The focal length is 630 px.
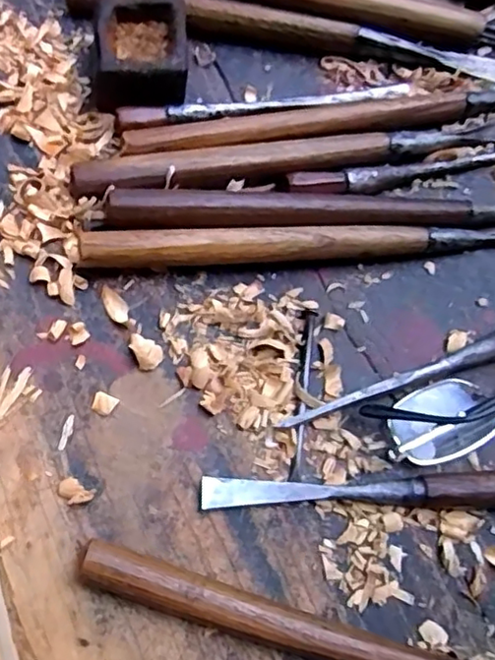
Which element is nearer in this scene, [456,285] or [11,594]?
[11,594]

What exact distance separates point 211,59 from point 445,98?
120 millimetres

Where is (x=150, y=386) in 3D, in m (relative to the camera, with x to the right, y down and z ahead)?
(-0.045, 0.026, 0.285)

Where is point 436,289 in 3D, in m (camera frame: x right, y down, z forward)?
(0.087, -0.018, 0.326)

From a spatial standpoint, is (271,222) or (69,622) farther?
(271,222)

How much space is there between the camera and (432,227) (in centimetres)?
32.1

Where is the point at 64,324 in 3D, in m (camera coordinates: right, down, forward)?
(-0.085, -0.002, 0.285)

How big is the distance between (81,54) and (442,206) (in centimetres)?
19.9

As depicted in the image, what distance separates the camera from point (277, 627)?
24.5 centimetres

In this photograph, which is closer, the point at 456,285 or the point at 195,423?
the point at 195,423

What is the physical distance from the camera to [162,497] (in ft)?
0.883

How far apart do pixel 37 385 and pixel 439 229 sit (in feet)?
0.657

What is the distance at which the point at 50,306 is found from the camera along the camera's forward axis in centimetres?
29.0

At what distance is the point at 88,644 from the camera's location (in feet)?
0.797

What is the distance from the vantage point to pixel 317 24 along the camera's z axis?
351mm

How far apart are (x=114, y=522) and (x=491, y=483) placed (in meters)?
0.160

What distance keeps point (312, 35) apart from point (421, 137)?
3.08 inches

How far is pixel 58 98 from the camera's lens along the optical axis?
1.059 ft

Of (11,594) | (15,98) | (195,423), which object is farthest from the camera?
(15,98)

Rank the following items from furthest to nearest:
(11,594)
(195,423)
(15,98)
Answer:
(15,98)
(195,423)
(11,594)

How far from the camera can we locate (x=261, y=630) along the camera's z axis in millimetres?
244

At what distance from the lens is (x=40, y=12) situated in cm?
34.6

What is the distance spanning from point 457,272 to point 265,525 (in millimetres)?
154
